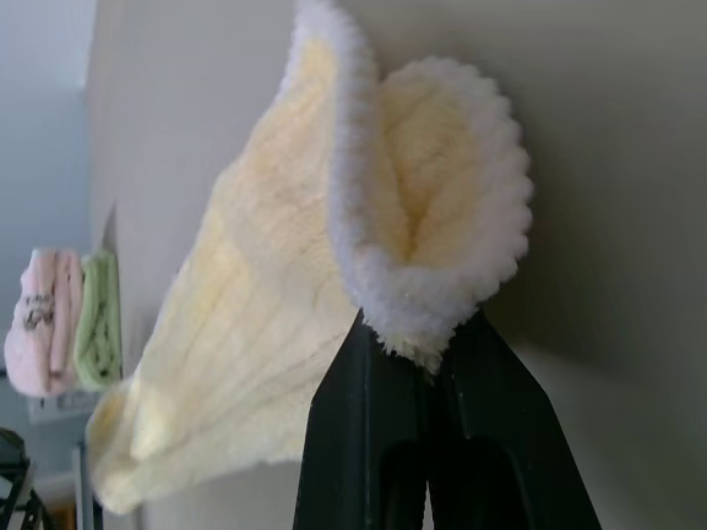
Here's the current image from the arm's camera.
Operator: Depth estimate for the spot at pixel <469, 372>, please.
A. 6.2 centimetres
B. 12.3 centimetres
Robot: A
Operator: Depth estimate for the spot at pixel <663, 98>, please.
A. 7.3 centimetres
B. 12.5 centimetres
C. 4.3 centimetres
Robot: A
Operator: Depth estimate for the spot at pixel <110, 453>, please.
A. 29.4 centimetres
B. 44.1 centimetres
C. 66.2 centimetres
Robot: A
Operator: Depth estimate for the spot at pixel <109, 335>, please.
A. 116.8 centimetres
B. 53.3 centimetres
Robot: B
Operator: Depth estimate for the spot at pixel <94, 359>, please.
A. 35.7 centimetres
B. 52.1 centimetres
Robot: B
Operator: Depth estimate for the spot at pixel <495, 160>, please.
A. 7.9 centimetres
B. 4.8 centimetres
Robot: A
